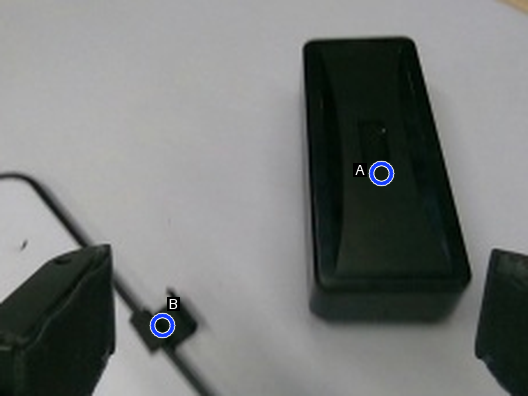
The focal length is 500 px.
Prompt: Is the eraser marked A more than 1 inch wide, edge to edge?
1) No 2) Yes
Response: 2

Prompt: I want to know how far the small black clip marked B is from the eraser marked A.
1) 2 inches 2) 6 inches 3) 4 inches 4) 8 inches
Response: 3

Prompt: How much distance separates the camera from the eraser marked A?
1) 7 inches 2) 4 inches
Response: 1

